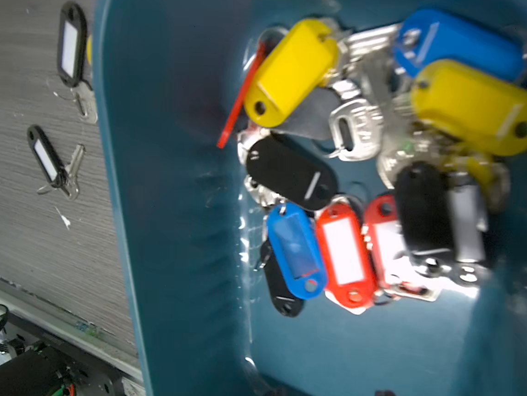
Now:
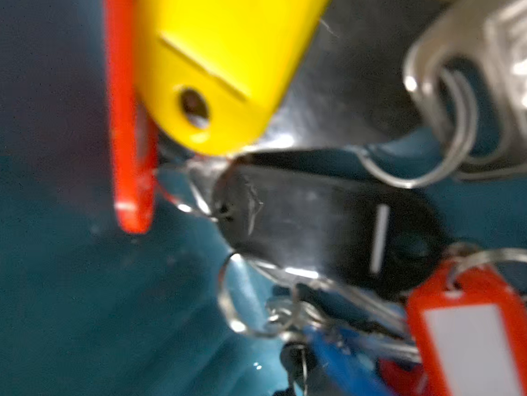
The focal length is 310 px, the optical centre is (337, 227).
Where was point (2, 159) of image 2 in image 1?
[203, 100]
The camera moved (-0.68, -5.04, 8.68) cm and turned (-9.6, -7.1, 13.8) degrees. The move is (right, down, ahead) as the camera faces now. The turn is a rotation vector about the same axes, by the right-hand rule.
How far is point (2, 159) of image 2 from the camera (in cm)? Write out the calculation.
Same point in image 1: (203, 100)
Lens distortion: small, but non-square pixels can throw off triangulation
Depth ≈ 4.4 cm
